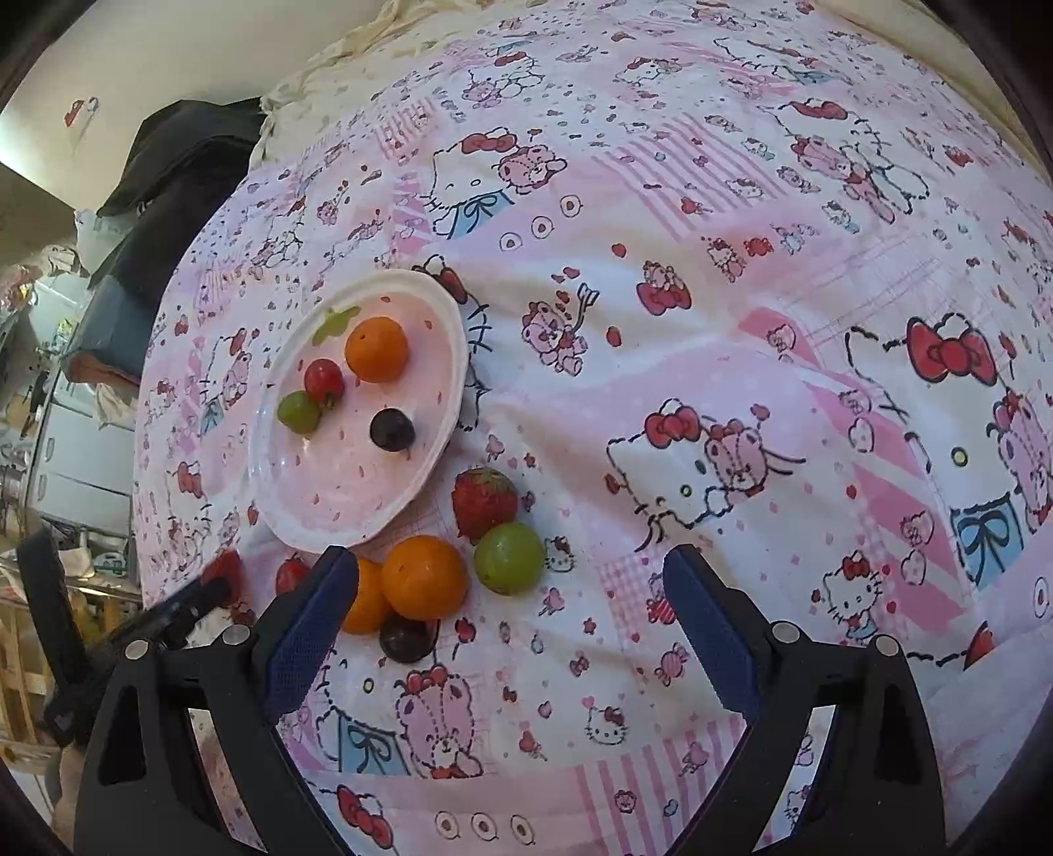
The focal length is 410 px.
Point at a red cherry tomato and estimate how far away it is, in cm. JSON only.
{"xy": [323, 378], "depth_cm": 26.3}
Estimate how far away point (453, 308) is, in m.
0.225
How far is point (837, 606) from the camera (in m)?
0.106
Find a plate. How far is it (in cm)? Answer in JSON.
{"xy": [323, 488], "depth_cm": 25.8}
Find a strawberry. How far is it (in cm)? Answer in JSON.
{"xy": [484, 498], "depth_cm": 17.9}
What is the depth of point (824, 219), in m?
0.139
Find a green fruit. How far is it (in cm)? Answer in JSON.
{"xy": [510, 554], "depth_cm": 16.6}
